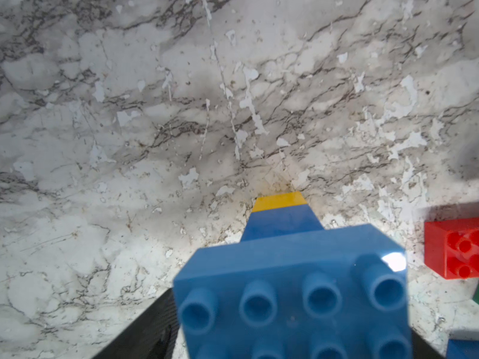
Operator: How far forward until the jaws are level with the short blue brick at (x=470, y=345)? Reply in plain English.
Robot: About 0.9 in.
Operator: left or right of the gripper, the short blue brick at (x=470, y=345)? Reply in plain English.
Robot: right
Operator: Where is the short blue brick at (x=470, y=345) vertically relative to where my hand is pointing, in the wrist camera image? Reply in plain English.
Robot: About 3.4 in down.
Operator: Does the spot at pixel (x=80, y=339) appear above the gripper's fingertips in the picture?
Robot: No.
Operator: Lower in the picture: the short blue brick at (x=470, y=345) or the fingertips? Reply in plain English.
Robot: The short blue brick at (x=470, y=345) is lower in the picture.
